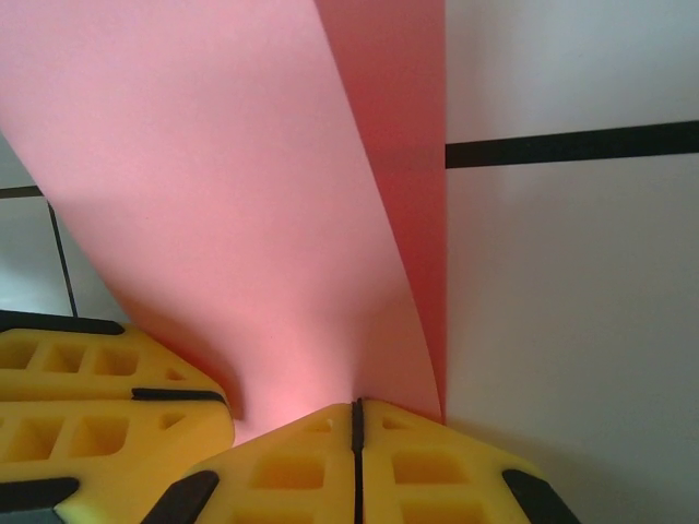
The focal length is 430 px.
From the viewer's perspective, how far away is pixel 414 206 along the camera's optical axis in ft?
0.251

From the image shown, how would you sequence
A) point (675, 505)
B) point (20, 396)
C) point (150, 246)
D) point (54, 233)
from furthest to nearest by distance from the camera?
1. point (54, 233)
2. point (150, 246)
3. point (20, 396)
4. point (675, 505)

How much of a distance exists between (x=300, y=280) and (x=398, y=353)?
2.6cm

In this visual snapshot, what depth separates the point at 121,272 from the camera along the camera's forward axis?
127mm

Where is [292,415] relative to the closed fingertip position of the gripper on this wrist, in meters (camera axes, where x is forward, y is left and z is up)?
(0.015, 0.016, -0.003)

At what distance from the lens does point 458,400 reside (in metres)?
0.081

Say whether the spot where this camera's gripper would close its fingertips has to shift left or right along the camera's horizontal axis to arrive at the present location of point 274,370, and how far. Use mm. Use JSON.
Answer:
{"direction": "left", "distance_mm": 20}

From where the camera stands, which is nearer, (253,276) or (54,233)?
(253,276)

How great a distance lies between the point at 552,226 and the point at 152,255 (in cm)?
10.0

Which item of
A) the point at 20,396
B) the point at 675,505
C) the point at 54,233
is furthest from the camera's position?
the point at 54,233

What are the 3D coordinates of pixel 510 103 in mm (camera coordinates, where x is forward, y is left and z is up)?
(64, -24, 24)

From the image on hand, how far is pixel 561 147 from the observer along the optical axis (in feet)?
0.203

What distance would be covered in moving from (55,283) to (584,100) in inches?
7.38

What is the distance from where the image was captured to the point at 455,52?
0.067 meters

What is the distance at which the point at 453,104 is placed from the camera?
2.71 inches

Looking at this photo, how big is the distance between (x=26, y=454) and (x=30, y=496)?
1.2 cm

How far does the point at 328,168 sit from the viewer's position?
0.082 m

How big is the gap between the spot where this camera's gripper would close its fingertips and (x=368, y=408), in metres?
0.011

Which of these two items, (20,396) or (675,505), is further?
(20,396)

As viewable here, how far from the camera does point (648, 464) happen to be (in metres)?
0.065

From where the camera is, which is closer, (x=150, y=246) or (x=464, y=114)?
(x=464, y=114)

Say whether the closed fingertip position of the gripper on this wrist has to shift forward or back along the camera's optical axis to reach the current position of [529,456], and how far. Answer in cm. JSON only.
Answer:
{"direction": "back", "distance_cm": 1.8}

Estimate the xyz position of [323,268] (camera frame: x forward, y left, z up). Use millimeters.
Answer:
(90, 5, 0)

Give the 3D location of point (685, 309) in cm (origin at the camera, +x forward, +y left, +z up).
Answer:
(5.8, -4.6, -0.6)

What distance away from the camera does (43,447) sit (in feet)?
0.300

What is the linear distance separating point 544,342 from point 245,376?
7.4 centimetres

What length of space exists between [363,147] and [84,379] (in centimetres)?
8.6
